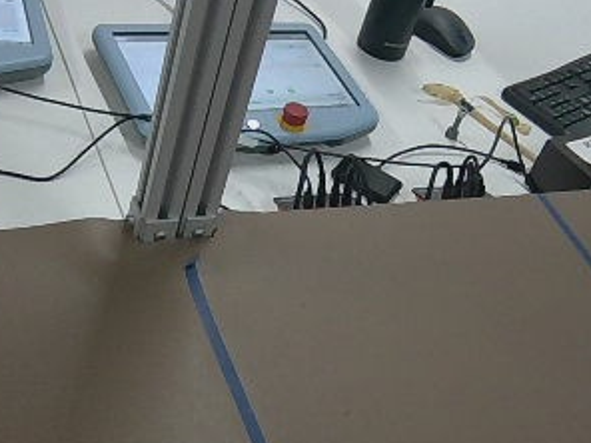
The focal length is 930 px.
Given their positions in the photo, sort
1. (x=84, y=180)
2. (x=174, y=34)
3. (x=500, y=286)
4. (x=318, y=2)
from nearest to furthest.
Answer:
(x=174, y=34) → (x=500, y=286) → (x=84, y=180) → (x=318, y=2)

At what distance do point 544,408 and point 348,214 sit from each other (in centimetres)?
24.2

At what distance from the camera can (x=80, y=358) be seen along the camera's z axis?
64.1 centimetres

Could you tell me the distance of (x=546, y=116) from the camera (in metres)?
1.25

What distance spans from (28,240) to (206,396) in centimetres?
18.7

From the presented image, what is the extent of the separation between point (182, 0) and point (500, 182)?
0.62m

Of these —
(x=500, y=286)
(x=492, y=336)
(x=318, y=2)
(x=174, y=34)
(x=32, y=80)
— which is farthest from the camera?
(x=318, y=2)

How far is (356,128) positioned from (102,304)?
48.4cm

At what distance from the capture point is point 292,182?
101.5 cm

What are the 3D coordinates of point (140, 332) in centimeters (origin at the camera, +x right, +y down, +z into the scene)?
(-11.2, 8.0, 67.3)

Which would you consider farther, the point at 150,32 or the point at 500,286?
the point at 150,32

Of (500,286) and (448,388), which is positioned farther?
(500,286)

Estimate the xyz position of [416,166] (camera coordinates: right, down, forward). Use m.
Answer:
(0.145, -0.066, 1.111)

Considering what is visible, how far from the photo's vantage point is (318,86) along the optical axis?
3.700ft

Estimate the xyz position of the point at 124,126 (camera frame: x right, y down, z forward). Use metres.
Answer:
(-0.185, -0.103, 1.014)

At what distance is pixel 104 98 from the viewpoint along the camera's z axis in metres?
1.04

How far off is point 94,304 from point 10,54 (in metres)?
0.44

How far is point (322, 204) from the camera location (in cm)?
94.3

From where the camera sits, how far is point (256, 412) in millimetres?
647

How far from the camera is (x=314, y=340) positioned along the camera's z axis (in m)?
0.71

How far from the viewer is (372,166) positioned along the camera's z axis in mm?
1063

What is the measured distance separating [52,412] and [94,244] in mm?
160
